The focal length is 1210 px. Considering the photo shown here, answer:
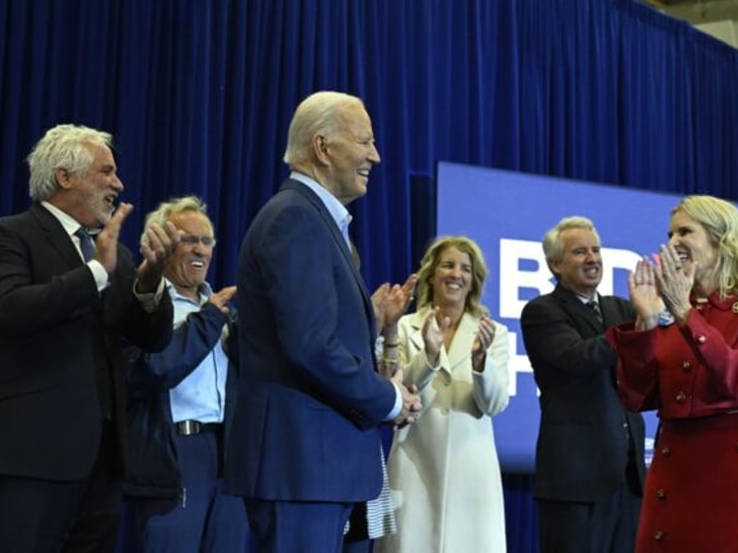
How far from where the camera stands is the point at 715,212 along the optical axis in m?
3.03

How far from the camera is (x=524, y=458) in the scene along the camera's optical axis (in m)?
5.64

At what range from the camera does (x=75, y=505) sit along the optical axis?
2.99 m

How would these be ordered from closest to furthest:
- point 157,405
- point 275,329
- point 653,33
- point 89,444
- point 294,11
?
point 275,329
point 89,444
point 157,405
point 294,11
point 653,33

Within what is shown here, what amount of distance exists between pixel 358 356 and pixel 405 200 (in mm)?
3418

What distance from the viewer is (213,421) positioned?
3726 mm

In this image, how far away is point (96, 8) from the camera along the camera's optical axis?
16.0ft

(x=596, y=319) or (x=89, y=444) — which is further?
(x=596, y=319)

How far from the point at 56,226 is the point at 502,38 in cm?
394

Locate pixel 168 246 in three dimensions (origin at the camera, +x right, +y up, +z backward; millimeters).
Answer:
(-507, 76, -3060)

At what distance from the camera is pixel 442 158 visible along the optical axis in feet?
20.3

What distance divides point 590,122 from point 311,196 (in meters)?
4.65

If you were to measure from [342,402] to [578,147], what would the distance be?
4.69 meters

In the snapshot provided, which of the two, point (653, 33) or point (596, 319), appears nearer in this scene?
point (596, 319)

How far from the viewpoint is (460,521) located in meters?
4.03

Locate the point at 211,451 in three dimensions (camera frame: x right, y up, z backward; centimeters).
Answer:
(-48, -53, -369)

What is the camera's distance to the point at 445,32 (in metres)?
6.27

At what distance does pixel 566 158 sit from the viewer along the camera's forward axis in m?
6.87

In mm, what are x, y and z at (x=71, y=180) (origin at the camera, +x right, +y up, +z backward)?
(-798, 256, -3244)

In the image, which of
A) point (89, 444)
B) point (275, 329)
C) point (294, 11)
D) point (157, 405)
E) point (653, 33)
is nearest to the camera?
point (275, 329)

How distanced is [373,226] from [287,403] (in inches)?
134

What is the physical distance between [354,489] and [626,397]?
87cm

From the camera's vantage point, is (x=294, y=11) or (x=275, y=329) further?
(x=294, y=11)
